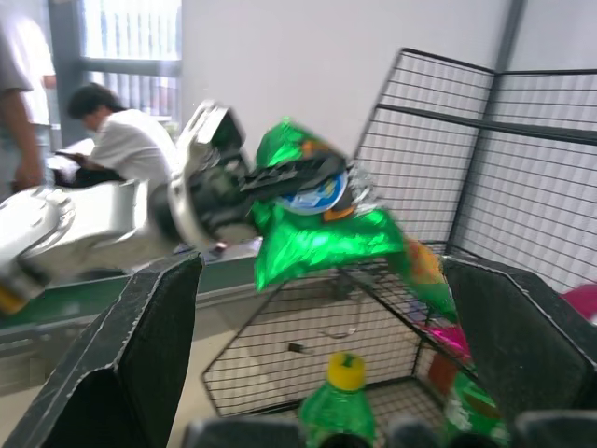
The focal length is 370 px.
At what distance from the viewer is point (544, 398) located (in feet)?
0.22

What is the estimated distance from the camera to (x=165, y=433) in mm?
72

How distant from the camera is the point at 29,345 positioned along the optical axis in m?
0.41

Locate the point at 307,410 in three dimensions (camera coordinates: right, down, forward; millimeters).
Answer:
(12, 152, 301)

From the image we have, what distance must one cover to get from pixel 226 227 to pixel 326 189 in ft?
0.23

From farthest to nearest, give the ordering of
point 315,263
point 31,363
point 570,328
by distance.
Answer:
point 31,363, point 315,263, point 570,328

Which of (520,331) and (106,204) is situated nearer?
(520,331)

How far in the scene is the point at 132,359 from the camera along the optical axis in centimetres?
6.1

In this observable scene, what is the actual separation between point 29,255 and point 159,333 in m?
0.21

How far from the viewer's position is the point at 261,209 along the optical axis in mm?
243

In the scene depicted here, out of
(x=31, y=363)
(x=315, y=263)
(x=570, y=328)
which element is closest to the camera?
(x=570, y=328)

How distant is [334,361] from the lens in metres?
0.29

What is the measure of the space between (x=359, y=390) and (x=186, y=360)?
243mm

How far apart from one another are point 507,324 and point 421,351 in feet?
1.63

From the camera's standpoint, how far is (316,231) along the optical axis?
226mm

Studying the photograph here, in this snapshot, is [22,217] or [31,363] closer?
[22,217]

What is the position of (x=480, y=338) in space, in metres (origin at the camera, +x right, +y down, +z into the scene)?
(0.043, 0.026, 0.084)

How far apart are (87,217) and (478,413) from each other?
0.37 meters

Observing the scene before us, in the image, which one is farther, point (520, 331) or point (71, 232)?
point (71, 232)

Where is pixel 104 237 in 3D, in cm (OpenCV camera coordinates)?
(-12.0, 0.8, 23.3)

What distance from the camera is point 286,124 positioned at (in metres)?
0.26

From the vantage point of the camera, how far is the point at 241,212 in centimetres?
24.0

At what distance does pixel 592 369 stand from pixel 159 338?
74 millimetres
